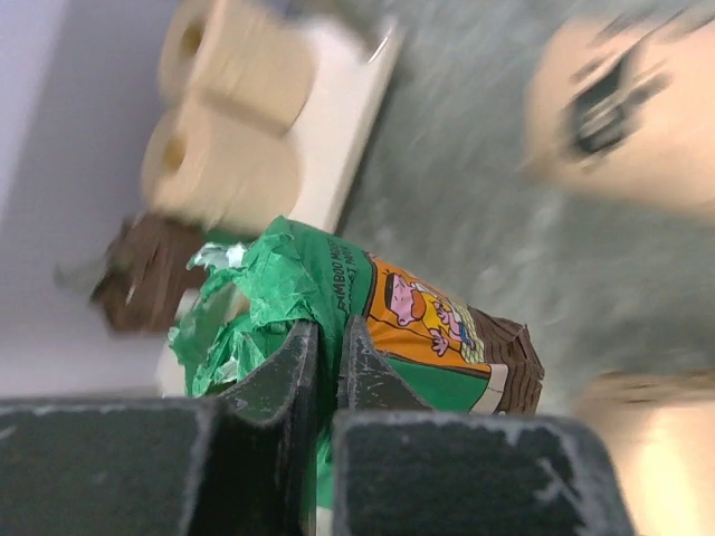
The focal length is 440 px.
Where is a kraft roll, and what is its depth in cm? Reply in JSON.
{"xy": [215, 172], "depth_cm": 37.3}
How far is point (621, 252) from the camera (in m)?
0.315
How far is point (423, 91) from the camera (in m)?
0.441
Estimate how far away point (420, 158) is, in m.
0.434
